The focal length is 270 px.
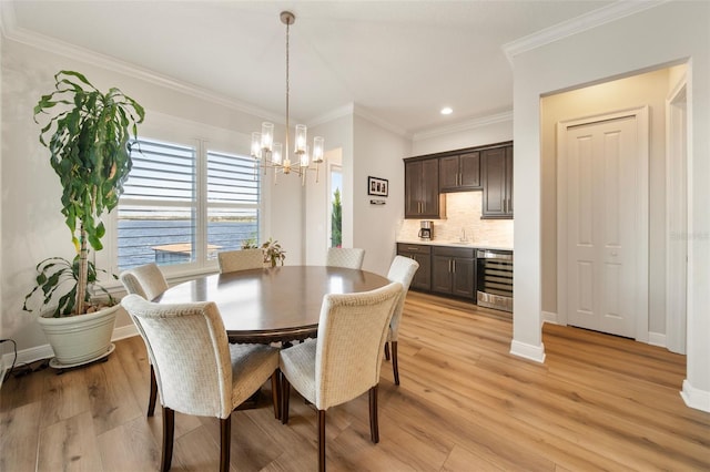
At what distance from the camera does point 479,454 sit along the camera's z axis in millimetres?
1474

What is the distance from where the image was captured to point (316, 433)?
1648mm

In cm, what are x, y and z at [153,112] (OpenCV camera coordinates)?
(-220, -135, 300)

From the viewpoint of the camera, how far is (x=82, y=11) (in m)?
2.11

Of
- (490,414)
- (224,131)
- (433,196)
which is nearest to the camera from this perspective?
(490,414)

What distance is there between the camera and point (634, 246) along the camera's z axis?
2.79 meters

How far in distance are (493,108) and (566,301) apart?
271cm

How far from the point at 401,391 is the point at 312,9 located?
2936 mm

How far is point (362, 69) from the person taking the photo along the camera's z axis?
2.90m

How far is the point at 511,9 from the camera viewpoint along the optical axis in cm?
205

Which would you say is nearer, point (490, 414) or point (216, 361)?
point (216, 361)

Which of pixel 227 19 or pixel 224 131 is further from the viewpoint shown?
pixel 224 131

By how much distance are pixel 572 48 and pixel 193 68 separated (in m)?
3.53

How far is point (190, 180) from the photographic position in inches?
131

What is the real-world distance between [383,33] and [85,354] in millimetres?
3669

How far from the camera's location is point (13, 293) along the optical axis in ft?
7.59

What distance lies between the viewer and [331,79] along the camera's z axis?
10.2ft

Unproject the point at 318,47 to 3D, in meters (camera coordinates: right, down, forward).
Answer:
(-0.33, -1.74, 2.53)

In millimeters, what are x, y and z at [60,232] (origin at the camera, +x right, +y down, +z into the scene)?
(-2696, -36, 2514)

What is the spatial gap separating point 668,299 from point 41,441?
190 inches

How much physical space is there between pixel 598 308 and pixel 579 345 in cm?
59

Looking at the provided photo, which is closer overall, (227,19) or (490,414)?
(490,414)

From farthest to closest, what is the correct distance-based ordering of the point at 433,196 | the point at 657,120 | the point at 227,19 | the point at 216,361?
the point at 433,196, the point at 657,120, the point at 227,19, the point at 216,361
